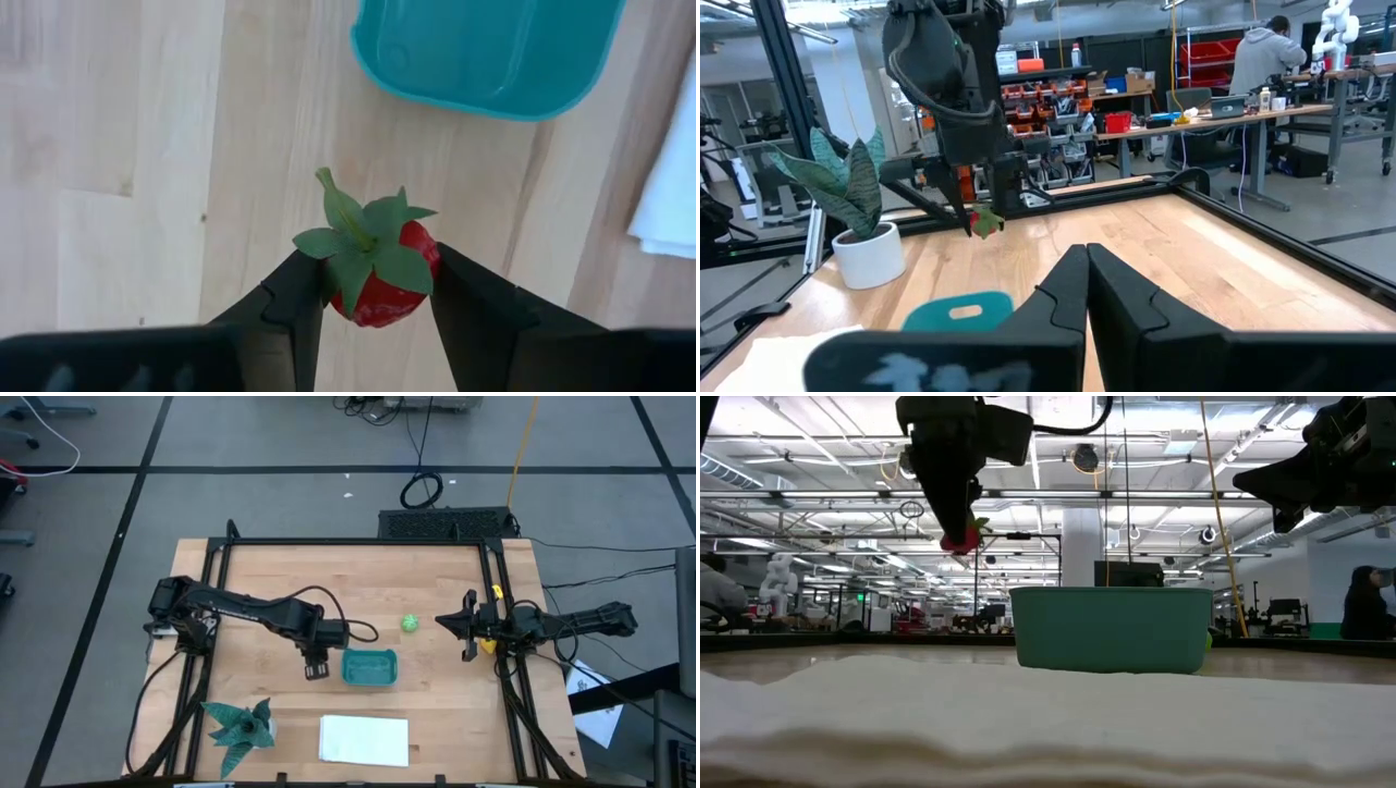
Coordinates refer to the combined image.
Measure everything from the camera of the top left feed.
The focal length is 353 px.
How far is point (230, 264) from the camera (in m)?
0.21
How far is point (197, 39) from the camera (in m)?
0.19
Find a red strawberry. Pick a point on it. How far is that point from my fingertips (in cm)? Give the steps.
Where the fingertips would meet: pixel (383, 261), depth ≈ 11.0 cm
Red strawberry: pixel (380, 274), depth ≈ 8.0 cm
Forward = object depth - fingertip depth = 8.0 - 11.0 = -3.0 cm
Right of the fingertips ≈ -0.3 cm
Down from the fingertips ≈ -0.2 cm
Straight-line distance = √(forward² + right² + down²) = √((-3.0)² + (-0.3)² + (-0.2)²) = 3.0 cm
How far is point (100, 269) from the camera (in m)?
0.22
